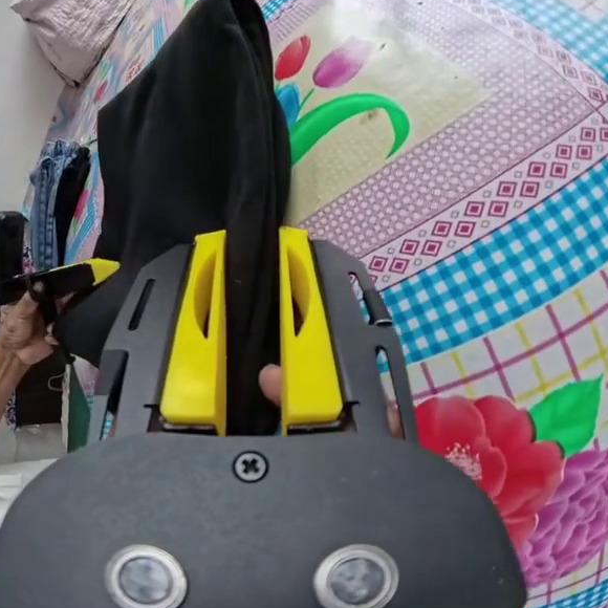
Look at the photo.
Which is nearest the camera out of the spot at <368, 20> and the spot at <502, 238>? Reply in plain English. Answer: The nearer one is the spot at <502, 238>.
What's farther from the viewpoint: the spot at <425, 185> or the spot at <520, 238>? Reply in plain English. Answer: It would be the spot at <425, 185>.
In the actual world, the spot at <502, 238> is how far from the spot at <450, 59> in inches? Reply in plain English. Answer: 4.2 inches
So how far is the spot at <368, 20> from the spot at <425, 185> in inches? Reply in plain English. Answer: Around 5.5 inches.
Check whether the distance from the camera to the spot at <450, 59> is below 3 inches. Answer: No.
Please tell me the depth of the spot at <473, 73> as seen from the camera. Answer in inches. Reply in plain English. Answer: The spot at <473, 73> sits about 4.5 inches away.
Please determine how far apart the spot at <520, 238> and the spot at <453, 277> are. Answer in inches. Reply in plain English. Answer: It comes to 1.4 inches.
